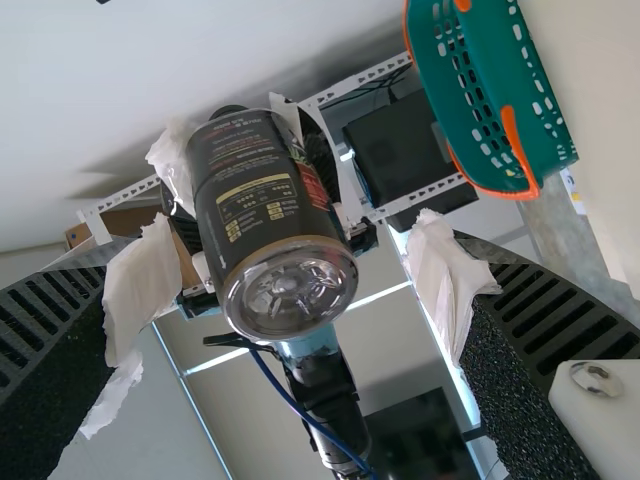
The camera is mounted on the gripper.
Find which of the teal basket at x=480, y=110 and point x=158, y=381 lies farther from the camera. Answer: point x=158, y=381
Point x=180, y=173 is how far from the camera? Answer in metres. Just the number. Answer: 0.234
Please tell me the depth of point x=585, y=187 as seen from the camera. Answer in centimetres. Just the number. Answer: 72.6
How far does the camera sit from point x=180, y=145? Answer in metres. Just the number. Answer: 0.233
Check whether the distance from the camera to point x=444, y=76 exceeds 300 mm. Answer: Yes
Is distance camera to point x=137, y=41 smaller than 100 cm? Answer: Yes
